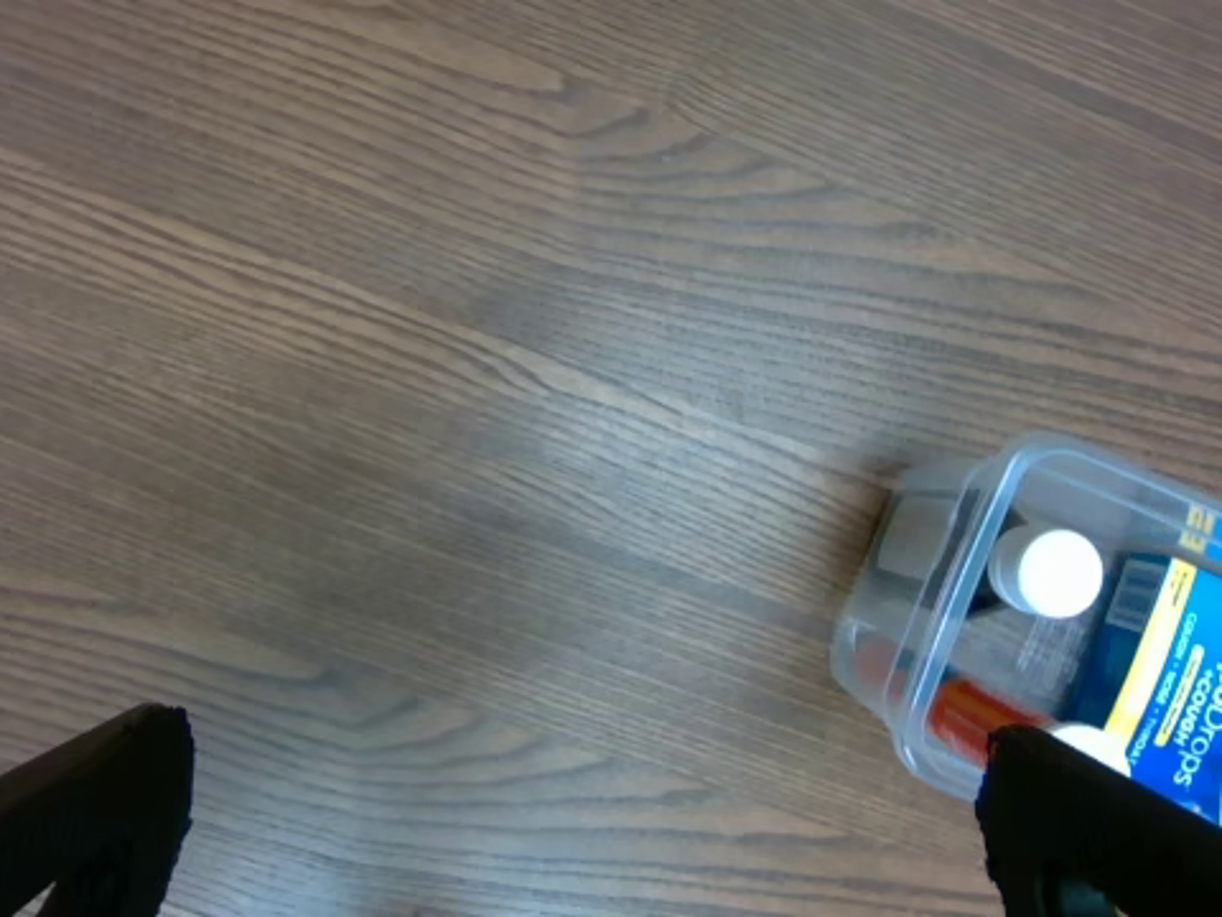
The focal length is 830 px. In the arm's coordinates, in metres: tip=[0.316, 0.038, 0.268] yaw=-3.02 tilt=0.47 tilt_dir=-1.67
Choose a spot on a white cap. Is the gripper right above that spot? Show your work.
White cap: pixel (1047, 571)
Going straight down, the gripper lands at: (511, 539)
Offset right in the image ~ 0.173 m
Offset up in the image ~ 0.001 m
Image right, in the arm's axes = (cos(yaw), sin(yaw)) = (cos(-3.02), sin(-3.02)) = (-0.993, -0.121)
Image up, in the arm's axes = (-sin(yaw), cos(yaw)) = (0.121, -0.993)
Move = offset right * image right + offset up * image up = 0.173 * (-0.993, -0.121) + 0.001 * (0.121, -0.993) = (-0.172, -0.022) m
New position = tip + move = (0.316, 0.038) + (-0.172, -0.022) = (0.144, 0.016) m
Length of the move = sqrt((-0.172)**2 + (-0.022)**2) = 0.173 m
Lined up (within 0.02 m)? 0.173 >= 0.02, so no
